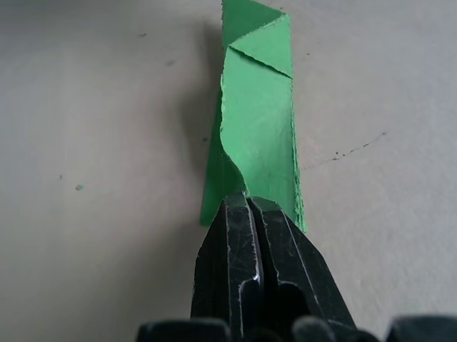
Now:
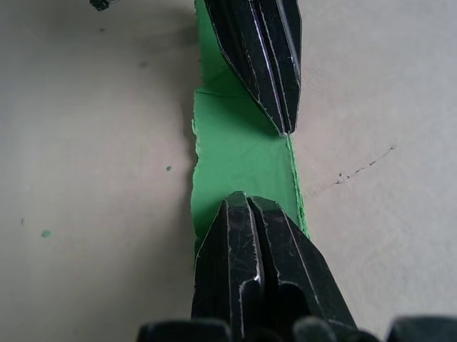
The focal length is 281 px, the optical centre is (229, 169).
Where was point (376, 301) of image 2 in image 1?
[364, 255]
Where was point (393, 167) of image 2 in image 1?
[384, 149]
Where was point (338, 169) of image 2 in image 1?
[334, 148]
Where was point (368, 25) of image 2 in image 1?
[367, 38]
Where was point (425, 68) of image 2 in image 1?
[415, 73]
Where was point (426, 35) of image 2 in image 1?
[417, 47]
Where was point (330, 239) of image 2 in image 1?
[325, 202]
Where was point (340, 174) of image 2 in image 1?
[336, 152]
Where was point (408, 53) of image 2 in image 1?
[401, 61]
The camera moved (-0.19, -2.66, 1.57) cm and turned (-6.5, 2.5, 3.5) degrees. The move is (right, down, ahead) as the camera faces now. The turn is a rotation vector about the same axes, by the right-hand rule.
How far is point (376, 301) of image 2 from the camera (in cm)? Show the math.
Same point in image 1: (364, 255)
Lens distortion: small
Without the rotation = (364, 255) rotated by (6.5, -2.5, -3.5) degrees = (350, 212)
Shift in y = 212 - 301 = -89 px
Pixels from centre = 212 - 169 = 43 px
Depth = (focal length * move down - pixels from centre * move ahead) / shift = (281 * (-2.66) - 43 * 1.57) / (-89) = (-747.46 - 67.51) / (-89) = -814.97 / (-89) = 9.2 cm
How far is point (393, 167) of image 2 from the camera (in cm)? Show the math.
Same point in image 1: (384, 149)
Lens distortion: small
Without the rotation = (384, 149) rotated by (6.5, -2.5, -3.5) degrees = (368, 108)
Shift in y = 108 - 167 = -59 px
Pixels from centre = 108 - 169 = -61 px
Depth = (focal length * move down - pixels from centre * move ahead) / shift = (281 * (-2.66) - (-61) * 1.57) / (-59) = (-747.46 - (-95.77)) / (-59) = -651.69 / (-59) = 11.0 cm
